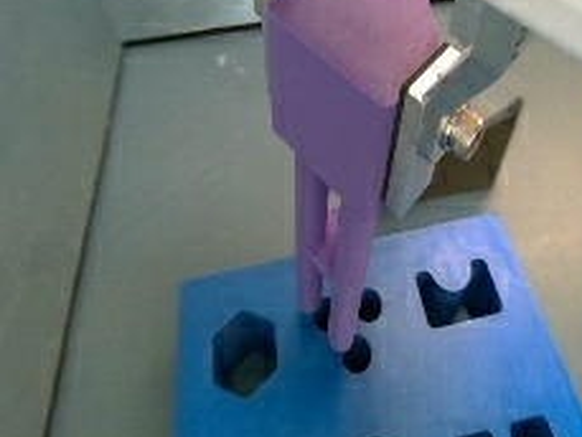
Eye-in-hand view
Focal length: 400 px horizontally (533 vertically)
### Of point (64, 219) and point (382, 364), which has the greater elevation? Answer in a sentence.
Point (382, 364) is higher.

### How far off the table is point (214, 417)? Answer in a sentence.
It's 49 millimetres up.

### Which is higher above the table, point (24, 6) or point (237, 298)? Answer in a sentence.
Point (24, 6) is higher.

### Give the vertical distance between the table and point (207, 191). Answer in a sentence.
Its height is 0 millimetres.

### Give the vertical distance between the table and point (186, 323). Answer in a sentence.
It's 49 millimetres up.

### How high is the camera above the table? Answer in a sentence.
It's 280 millimetres up.

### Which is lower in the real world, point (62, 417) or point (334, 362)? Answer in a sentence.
It's point (62, 417).

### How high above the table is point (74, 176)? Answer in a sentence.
Its height is 15 millimetres.

